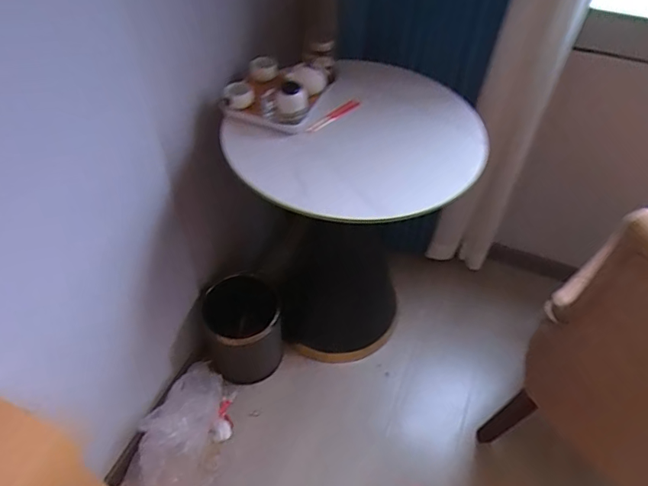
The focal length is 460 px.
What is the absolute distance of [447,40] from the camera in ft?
3.37

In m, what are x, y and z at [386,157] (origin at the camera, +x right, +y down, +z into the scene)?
(0.139, -0.192, 1.038)

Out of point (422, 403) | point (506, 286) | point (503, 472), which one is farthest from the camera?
point (506, 286)

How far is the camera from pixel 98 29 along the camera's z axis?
41.1 centimetres

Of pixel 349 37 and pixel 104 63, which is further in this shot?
pixel 349 37

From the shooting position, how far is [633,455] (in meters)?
0.90

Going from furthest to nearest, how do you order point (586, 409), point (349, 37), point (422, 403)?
point (422, 403) → point (349, 37) → point (586, 409)

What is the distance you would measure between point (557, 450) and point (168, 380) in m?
1.06

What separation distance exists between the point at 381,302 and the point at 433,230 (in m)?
0.28

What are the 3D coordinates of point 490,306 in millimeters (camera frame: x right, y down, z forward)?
(575, 221, 1623)

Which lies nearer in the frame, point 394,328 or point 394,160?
point 394,160

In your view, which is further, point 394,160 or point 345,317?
point 345,317

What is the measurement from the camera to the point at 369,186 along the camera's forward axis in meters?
1.06

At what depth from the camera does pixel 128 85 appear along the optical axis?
57.2 cm

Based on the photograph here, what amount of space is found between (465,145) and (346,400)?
804 millimetres

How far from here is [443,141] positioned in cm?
104.4

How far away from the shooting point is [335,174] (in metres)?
1.03

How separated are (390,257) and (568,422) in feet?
2.13

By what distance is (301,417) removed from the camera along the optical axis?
4.473 ft

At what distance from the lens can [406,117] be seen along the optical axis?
1018 millimetres

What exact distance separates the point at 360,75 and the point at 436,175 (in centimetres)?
28.7

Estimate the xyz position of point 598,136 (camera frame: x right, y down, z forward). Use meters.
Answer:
(0.868, -0.337, 1.488)

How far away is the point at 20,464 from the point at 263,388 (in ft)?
2.76
